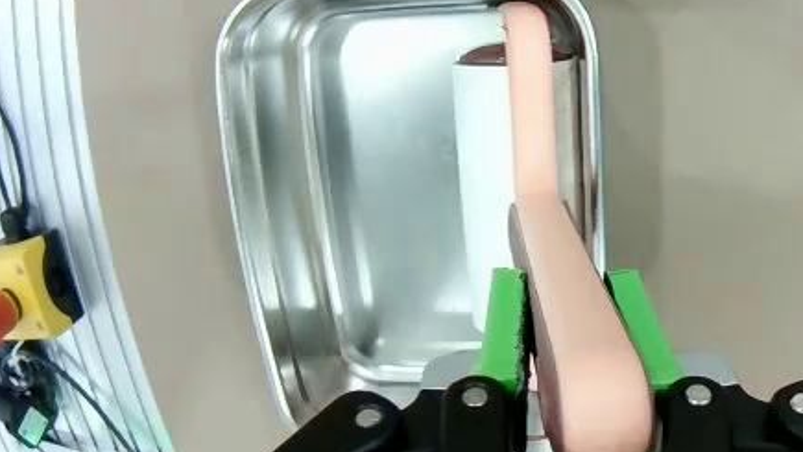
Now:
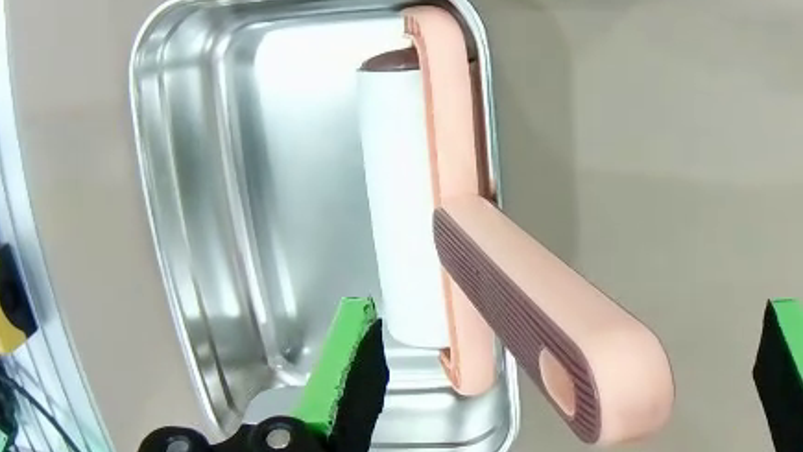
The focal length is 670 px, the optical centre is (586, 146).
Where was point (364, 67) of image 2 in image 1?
[462, 60]
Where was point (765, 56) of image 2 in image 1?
out of view
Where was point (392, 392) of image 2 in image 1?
hidden
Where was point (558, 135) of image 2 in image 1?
[647, 134]
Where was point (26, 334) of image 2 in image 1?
[72, 319]
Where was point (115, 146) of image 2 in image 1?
[187, 134]
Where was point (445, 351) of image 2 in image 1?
hidden
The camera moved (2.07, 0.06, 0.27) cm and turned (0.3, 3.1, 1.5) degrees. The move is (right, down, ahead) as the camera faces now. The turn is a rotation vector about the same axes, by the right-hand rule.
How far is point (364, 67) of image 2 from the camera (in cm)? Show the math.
Match in image 1: (462, 60)
Lens distortion: too large to triangulate
Depth by eye: about 21.2 cm
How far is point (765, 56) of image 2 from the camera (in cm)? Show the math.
Match in image 1: out of view, so can't triangulate
Depth by eye: about 26.3 cm
